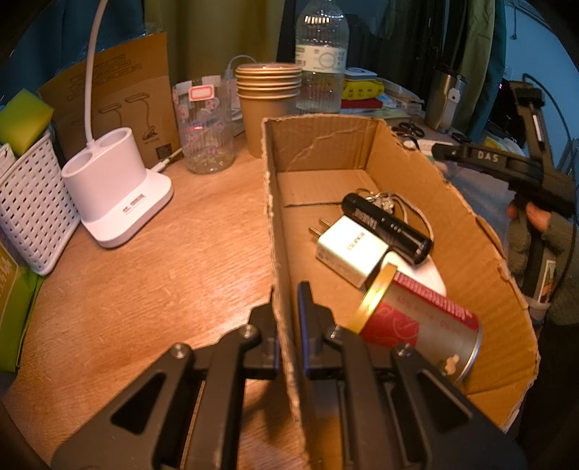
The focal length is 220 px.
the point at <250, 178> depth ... 9 inches.
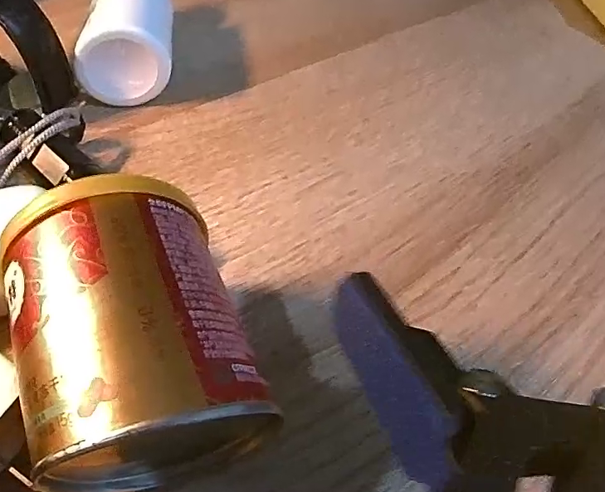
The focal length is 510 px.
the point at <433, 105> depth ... 9 inches.
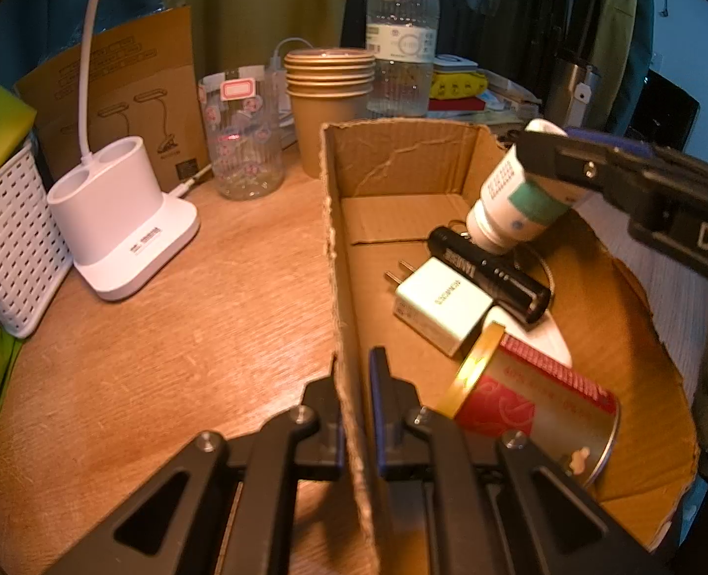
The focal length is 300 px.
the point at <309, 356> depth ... 6 inches.
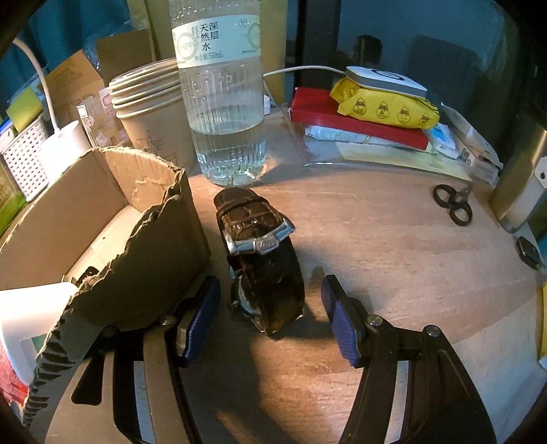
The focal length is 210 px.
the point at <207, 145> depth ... 6 inches.
